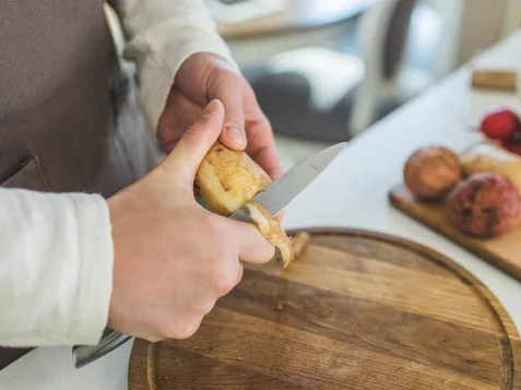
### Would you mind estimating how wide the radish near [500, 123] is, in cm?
4cm

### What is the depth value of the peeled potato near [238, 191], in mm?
656mm

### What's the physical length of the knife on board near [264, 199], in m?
0.24m

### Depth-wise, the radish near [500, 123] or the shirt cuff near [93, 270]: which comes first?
The shirt cuff

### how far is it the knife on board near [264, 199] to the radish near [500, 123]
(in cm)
29cm

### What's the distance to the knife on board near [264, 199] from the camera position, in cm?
67cm

